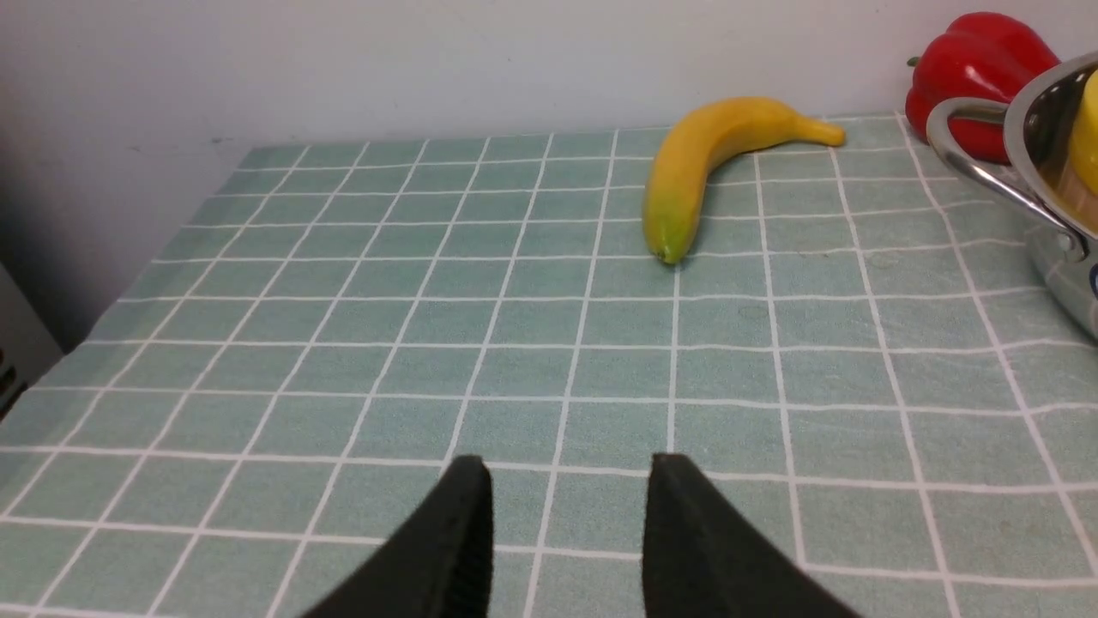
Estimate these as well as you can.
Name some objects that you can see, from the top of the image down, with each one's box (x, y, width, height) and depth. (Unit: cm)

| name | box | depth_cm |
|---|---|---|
| red bell pepper | [905, 12, 155, 152] | 43.9 |
| yellow banana | [642, 97, 203, 167] | 46.2 |

